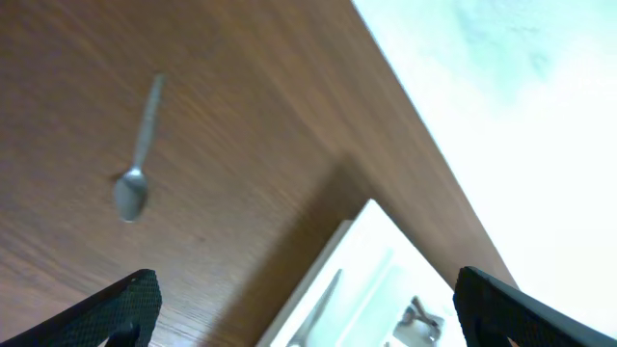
[request] Let me know the depth of pixel (496, 95). Give it in cm. No need to be exact. Number only.
[reply] 35
[request] What's nearer the camera in this picture, pixel (53, 310) or pixel (511, 68)?
[reply] pixel (53, 310)
[request] Report the depth value at pixel (269, 276). Give it in cm. No need to be exact. Number only.
[reply] 37
[request] Measure how much further back pixel (257, 333) is relative to pixel (549, 53). Give it in cm. No need to be exact. Number only.
[reply] 10
[request] If you stretched a string from pixel (511, 68) straight to pixel (549, 53), how long would it be (cm)? No need to be exact. Number only.
[reply] 4
